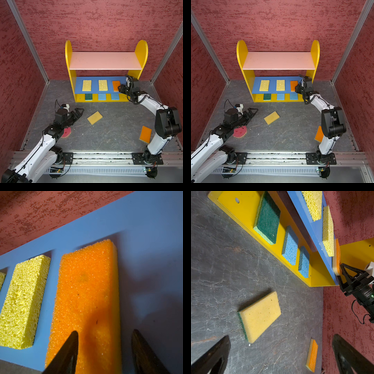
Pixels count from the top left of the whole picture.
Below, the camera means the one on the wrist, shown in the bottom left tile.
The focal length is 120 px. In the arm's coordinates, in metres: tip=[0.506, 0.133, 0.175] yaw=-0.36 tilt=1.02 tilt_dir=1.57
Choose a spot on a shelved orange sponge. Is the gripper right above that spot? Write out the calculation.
Shelved orange sponge: at (84, 296)
Going straight down, the gripper lands at: (101, 337)
Gap right in the picture ≈ -0.017 m
Gap up in the picture ≈ 0.033 m
Picture right, in the arm's axes = (cos(yaw), sin(yaw)) = (cos(-0.36), sin(-0.36)) = (0.936, -0.352)
Picture up, in the arm's axes = (-sin(yaw), cos(yaw)) = (0.352, 0.936)
Move = gap right × picture right + gap up × picture up = -0.017 × (0.936, -0.352) + 0.033 × (0.352, 0.936) = (-0.004, 0.037) m
Target = tip + move = (0.506, 0.133) + (-0.004, 0.037) = (0.502, 0.170) m
Length of the move = √((-0.004)² + 0.037²) = 0.037 m
Lined up (within 0.02 m)? 0.037 ≥ 0.02, so no
